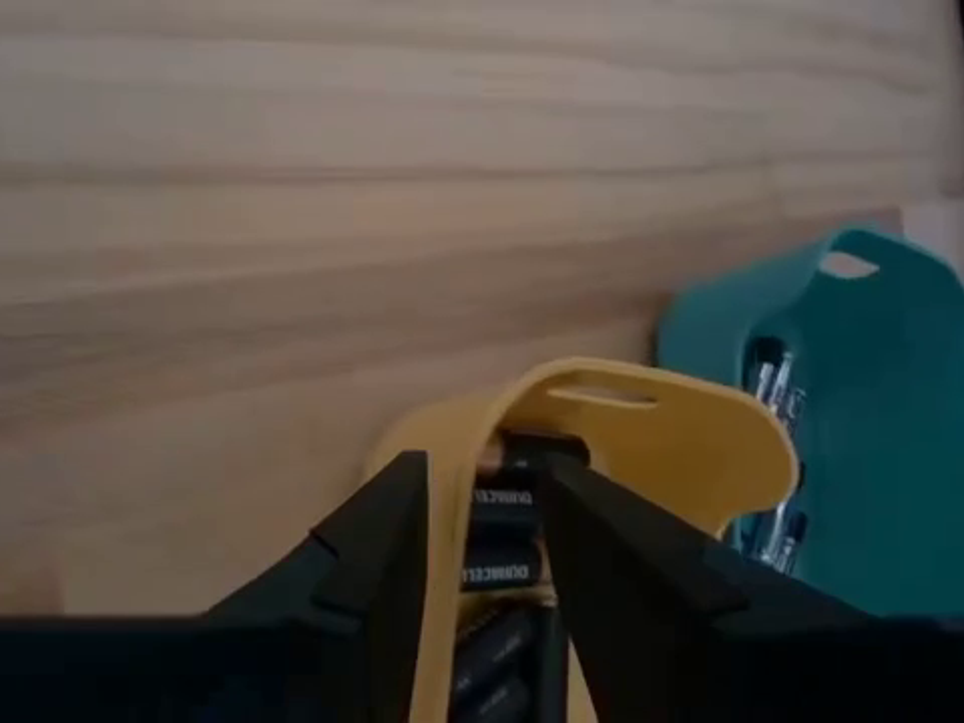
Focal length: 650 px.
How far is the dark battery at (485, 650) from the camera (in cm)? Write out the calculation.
Physical size ≈ 1.2 cm
Opposite edges: (470, 631), (502, 670)
Size in the image = √((502 - 470)² + (670 - 631)²) = 50 px
Depth = focal length × physical size / size in the image = 650 × 1.2 / 50 = 15.6 cm
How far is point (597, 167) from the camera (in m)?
0.22
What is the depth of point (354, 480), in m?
0.17
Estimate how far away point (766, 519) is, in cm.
24.0
